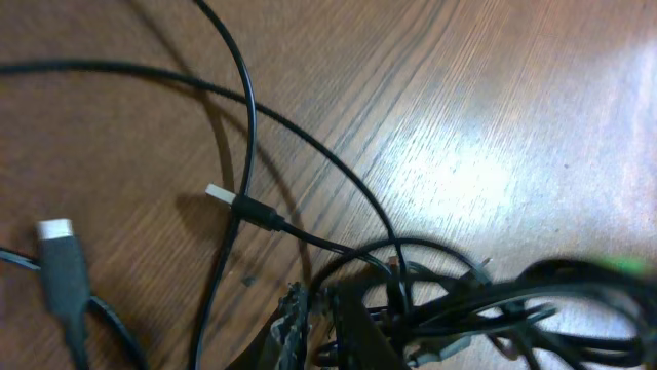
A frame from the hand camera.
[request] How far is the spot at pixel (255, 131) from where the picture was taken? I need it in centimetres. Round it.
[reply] 15 centimetres
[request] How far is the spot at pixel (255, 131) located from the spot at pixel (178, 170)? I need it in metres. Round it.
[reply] 0.04 metres
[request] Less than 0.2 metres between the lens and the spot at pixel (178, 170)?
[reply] yes
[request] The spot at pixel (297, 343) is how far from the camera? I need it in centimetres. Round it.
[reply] 8 centimetres
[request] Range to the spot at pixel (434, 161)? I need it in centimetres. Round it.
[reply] 20 centimetres
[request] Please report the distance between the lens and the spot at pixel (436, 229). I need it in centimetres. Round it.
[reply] 19 centimetres
